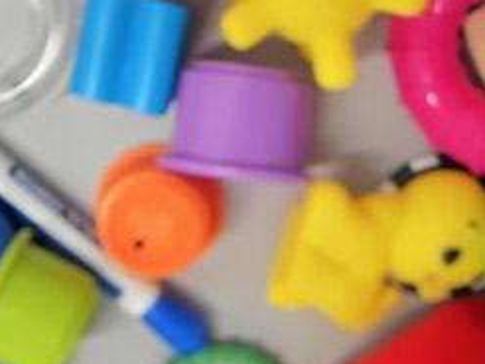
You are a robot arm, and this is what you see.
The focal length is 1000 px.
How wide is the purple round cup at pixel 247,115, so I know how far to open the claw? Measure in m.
0.049 metres
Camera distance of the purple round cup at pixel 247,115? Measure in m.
0.344 metres
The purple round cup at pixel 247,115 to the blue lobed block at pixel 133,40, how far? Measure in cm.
5.0 centimetres
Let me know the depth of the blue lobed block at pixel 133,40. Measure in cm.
35.4 centimetres
